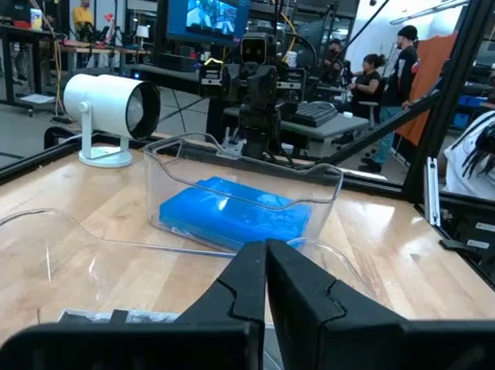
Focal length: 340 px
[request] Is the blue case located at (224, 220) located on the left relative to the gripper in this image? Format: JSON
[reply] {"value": true}
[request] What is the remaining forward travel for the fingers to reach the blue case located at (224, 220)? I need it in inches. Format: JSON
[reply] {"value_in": 12.2}
